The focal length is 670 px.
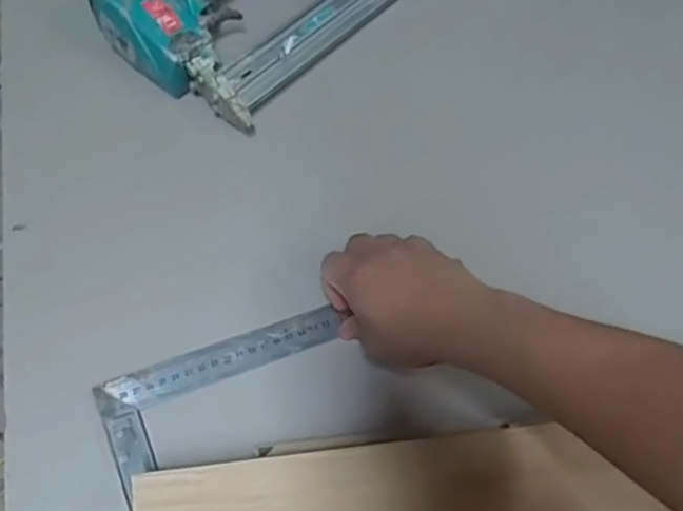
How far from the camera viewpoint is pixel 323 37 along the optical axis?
589mm

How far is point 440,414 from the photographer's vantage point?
0.478m

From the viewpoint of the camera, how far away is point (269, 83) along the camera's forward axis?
566mm

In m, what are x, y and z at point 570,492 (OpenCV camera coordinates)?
(0.145, 0.153, 0.430)

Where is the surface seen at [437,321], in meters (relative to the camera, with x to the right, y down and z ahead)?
(0.056, 0.041, 0.406)

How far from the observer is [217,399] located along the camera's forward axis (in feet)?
1.565

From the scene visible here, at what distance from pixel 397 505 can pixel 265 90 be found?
34.2cm

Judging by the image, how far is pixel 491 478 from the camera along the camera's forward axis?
16.55 inches

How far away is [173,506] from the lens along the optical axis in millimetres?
399

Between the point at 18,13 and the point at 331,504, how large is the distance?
496 mm

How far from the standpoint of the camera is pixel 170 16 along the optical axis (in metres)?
0.542

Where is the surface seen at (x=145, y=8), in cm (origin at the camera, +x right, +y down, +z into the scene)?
(-15.5, -19.0, 53.9)

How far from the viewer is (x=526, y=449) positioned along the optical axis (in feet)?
1.422

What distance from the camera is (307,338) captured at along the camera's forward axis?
1.651 ft
